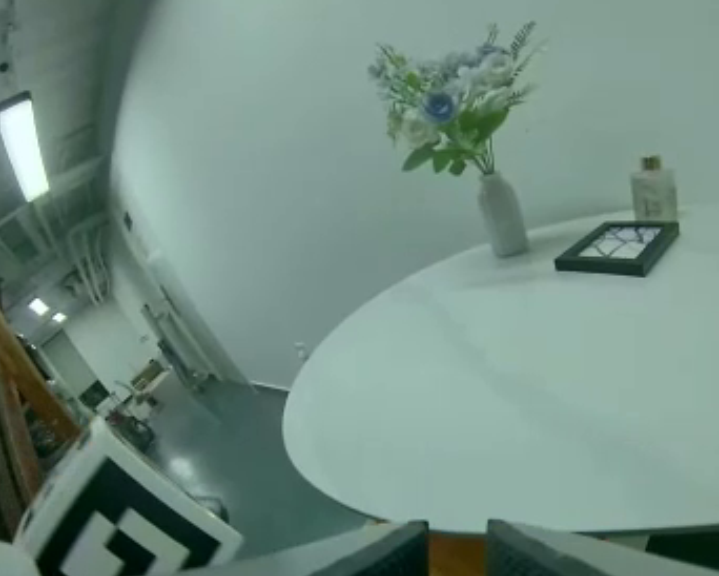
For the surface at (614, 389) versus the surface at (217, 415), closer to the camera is the surface at (614, 389).
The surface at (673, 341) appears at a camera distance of 15 centimetres.
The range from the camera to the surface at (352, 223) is 96 centimetres.
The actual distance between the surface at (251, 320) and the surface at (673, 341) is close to 202 centimetres.
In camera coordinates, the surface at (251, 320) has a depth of 197 centimetres.
